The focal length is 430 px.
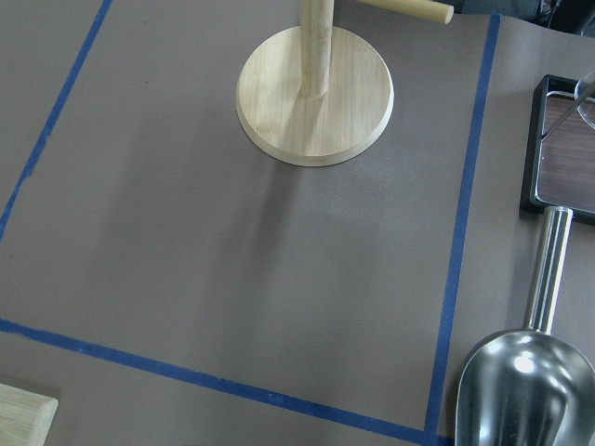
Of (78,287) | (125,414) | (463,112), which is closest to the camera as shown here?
(125,414)

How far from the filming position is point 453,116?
40.6cm

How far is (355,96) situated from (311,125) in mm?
51

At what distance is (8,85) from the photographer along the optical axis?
43.3cm

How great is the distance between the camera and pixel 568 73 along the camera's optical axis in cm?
41.5

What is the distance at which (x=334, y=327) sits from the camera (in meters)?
0.354

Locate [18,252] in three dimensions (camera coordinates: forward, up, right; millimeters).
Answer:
(381, -27, -250)

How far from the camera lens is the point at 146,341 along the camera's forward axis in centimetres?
35.5

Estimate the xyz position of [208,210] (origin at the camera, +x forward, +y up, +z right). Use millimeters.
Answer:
(387, 10, -81)

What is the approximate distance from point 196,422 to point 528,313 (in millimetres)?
264

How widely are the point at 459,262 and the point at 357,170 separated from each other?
0.120m

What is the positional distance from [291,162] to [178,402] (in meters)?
0.224

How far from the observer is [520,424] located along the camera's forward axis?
0.304 meters

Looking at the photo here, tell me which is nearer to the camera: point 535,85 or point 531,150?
point 531,150

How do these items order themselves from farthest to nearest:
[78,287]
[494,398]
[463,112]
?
[463,112] > [78,287] > [494,398]

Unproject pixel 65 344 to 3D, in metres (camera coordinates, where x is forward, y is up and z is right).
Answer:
(0.357, -0.102, -0.194)

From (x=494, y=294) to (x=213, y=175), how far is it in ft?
0.871

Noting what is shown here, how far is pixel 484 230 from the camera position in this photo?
14.69 inches

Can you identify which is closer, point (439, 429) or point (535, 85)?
point (439, 429)

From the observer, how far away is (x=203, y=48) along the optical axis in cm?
43.8

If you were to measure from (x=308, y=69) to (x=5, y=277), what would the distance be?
320mm

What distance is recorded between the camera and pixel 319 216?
0.382m

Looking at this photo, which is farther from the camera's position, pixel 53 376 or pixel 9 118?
pixel 9 118
